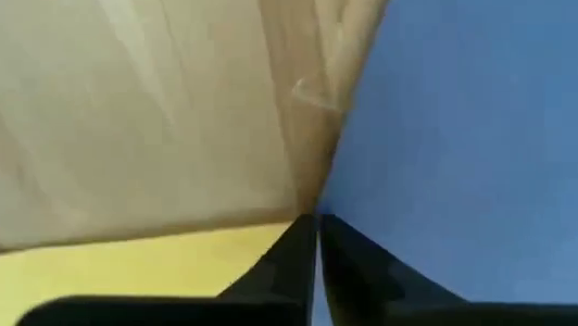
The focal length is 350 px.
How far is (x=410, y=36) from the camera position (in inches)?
3.63

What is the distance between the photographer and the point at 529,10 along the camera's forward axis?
3.60 inches

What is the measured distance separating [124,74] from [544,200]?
134mm

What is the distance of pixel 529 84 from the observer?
0.10 m

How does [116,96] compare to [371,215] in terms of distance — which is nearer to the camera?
[116,96]

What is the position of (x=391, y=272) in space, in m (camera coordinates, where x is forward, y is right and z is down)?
(0.067, 0.020, 0.021)

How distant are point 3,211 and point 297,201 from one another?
8.7 centimetres

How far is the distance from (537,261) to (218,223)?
11.4 cm

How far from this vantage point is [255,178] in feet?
0.35

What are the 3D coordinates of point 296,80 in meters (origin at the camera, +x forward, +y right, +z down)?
(0.095, 0.002, -0.022)

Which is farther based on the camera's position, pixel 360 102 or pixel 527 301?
pixel 527 301

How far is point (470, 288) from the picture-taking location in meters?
0.13

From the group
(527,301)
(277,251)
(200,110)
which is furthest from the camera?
(527,301)

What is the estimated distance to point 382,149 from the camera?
0.345 feet

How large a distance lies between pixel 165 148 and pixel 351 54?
5.7 centimetres

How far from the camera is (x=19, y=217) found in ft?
0.34

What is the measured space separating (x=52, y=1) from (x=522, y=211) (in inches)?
5.81

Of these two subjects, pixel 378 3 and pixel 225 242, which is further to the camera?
pixel 225 242

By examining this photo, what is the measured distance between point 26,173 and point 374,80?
10.0cm

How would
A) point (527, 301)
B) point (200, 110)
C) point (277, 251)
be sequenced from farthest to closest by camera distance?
point (527, 301), point (200, 110), point (277, 251)

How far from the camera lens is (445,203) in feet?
0.38

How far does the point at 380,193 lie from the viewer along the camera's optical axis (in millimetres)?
111

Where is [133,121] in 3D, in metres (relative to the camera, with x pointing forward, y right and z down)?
(0.095, -0.042, -0.011)
